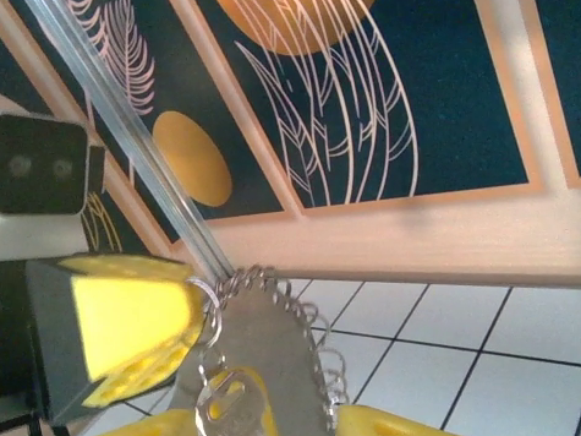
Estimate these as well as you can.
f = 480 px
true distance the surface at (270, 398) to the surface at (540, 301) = 0.442 m
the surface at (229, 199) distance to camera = 0.810 m
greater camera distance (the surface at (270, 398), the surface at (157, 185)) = the surface at (157, 185)
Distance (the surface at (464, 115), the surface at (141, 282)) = 0.423 m
